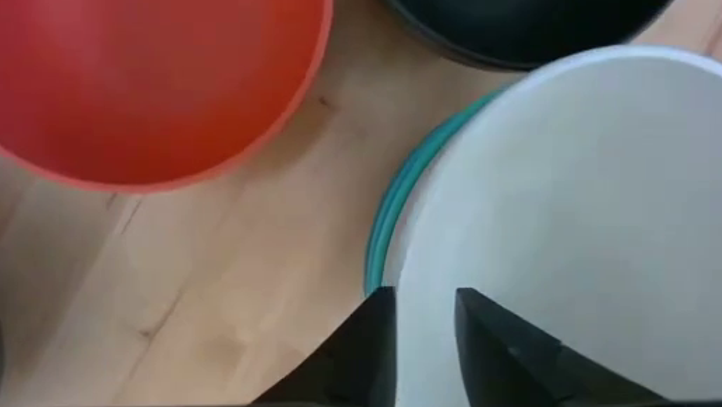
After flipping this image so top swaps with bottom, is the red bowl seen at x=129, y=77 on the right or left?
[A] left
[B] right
A
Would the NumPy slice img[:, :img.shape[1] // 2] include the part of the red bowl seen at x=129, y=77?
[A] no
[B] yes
B
